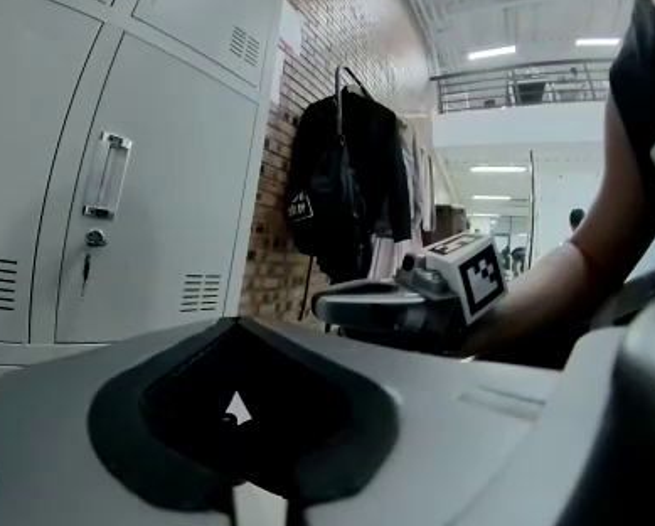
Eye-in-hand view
(1) depth of the spot at pixel <339, 12>
Use inches. Answer in a sentence.
Solution: The camera is 51.2 inches from the spot at pixel <339, 12>.
(2) From the camera's point of view, which is nearer: the spot at pixel <280, 137> or the spot at pixel <54, 203>? Tell me briefly.
Solution: The spot at pixel <54, 203>, I think.
(3) Looking at this photo, what's the depth of the black jacket @ <347, 184>? Use inches. Answer in a sentence.
Solution: Its depth is about 34.6 inches.
(4) Tell me the distance from the camera to the spot at pixel <21, 279>. Use inches. Answer in a sentence.
Solution: The depth is 5.8 inches.
(5) Is the spot at pixel <447, 112> or is the spot at pixel <300, 19> the farther one from the camera? Answer in a sentence.
Solution: It would be the spot at pixel <447, 112>.
(6) The spot at pixel <339, 12> is how far from the black jacket @ <347, 184>? Use inches. Tell me briefly.
Solution: Around 59.3 inches.
(7) Give an estimate of the distance between the spot at pixel <21, 279> and the spot at pixel <300, 19>. Use inches. Answer in a sentence.
Solution: I'd say 62.0 inches.
(8) Checking: how far is the spot at pixel <280, 137> from the spot at pixel <447, 112>? Use inches. Tell me briefly.
Solution: Around 169.4 inches, point to point.
